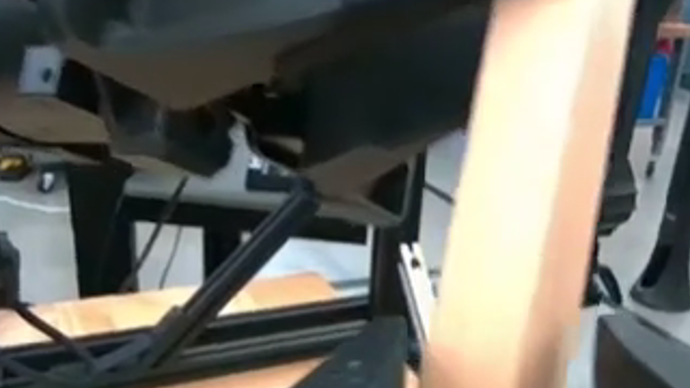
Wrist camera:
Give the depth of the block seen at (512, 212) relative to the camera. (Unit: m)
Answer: 0.092
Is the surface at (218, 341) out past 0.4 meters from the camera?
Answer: Yep.
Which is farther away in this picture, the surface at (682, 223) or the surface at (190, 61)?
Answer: surface at (682, 223)
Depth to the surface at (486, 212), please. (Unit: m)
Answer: 0.094
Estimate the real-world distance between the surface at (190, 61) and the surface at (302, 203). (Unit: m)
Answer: 0.489
